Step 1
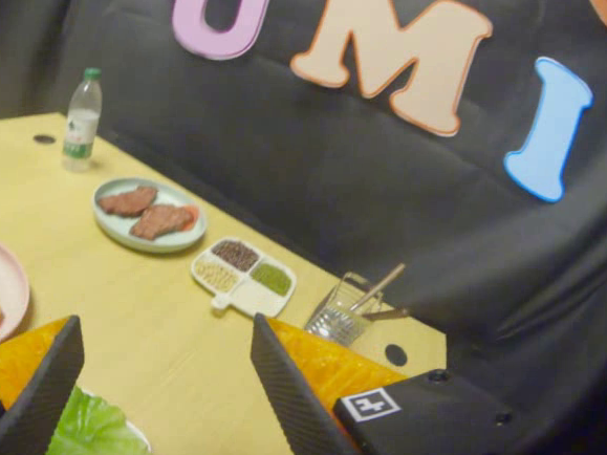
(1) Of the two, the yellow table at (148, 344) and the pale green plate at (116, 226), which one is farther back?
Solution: The pale green plate.
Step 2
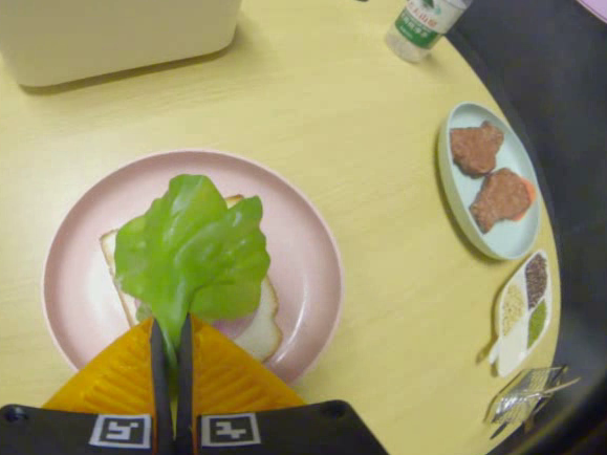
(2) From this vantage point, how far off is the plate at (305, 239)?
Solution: About 26.4 cm.
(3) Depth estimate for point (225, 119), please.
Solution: About 28.9 cm.
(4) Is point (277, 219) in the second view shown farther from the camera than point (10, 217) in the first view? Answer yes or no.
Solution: No.
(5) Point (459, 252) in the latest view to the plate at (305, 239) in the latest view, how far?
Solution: About 20.1 cm.
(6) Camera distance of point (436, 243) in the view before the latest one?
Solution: About 67.9 cm.
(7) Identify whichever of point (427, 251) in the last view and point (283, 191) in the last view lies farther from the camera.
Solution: Point (427, 251) in the last view.
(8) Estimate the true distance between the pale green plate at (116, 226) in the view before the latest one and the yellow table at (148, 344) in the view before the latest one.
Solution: About 25.7 cm.
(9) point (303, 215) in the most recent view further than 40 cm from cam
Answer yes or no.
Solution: No.
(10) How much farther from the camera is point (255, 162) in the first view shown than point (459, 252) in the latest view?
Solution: 37.2 cm.
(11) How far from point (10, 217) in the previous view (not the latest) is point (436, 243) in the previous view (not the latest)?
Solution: About 79.4 cm.
